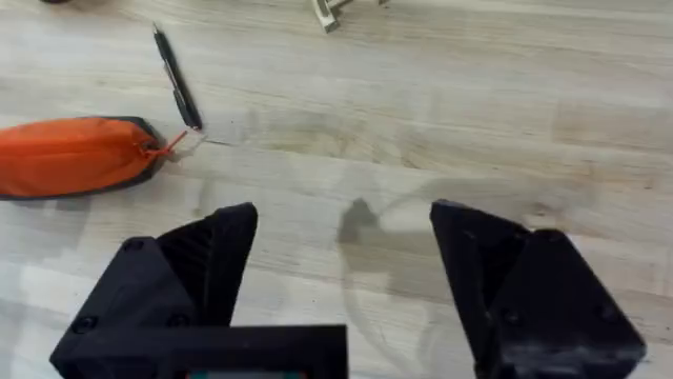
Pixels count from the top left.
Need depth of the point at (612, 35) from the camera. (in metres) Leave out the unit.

0.395

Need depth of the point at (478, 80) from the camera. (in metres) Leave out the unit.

0.411

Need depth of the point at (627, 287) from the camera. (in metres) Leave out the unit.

0.374

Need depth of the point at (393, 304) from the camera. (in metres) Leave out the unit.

0.405

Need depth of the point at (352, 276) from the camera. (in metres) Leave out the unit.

0.414

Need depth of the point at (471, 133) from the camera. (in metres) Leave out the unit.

0.408

